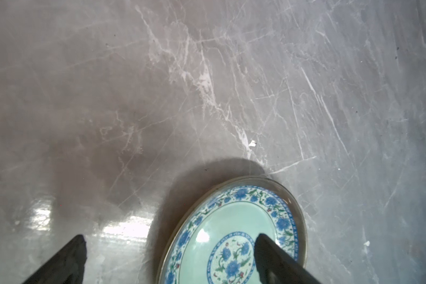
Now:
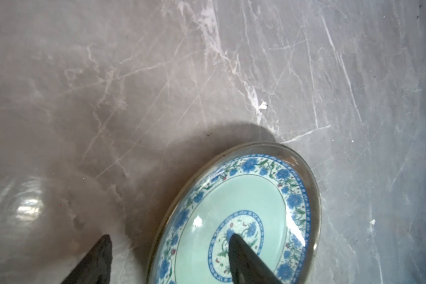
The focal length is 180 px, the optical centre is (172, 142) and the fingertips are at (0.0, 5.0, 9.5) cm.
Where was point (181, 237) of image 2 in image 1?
[184, 254]
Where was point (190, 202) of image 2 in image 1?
[191, 225]
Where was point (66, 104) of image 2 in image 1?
[100, 152]
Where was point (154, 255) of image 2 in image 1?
[162, 268]
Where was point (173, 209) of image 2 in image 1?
[178, 231]
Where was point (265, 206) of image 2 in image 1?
[257, 228]
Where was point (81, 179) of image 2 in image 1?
[108, 207]
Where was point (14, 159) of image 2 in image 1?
[63, 193]
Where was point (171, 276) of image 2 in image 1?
out of view
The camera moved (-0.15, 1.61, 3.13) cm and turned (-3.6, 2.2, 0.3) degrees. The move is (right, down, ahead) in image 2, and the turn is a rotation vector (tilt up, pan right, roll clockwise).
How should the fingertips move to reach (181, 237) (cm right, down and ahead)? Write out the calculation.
Same point in image 1: (184, 254)
Lens distortion: small
Without the rotation = (184, 254) rotated by (3.6, -2.2, -0.3) degrees = (177, 239)
Shift in x = 177 − 181 = -4 px, too small to triangulate
Depth ≈ 11.6 cm
Right of the camera ≈ 0.6 cm
Down from the camera ≈ 5.7 cm
From the fingertips = (right, down, depth) − fingertips = (0.6, 5.7, 11.6) − (0.0, 5.0, 9.5) = (0.6, 0.7, 2.1) cm
Would the fingertips close on that exact spot? no
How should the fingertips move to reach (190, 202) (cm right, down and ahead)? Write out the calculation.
Same point in image 1: (191, 225)
Lens distortion: small
Without the rotation = (191, 225) rotated by (3.6, -2.2, -0.3) degrees = (184, 211)
Shift in y = 211 − 202 = 9 px, too small to triangulate
Depth ≈ 11.3 cm
Right of the camera ≈ 1.2 cm
Down from the camera ≈ 3.5 cm
From the fingertips = (right, down, depth) − fingertips = (1.2, 3.5, 11.3) − (0.0, 5.0, 9.5) = (1.2, -1.5, 1.8) cm
Would the fingertips close on that exact spot? no
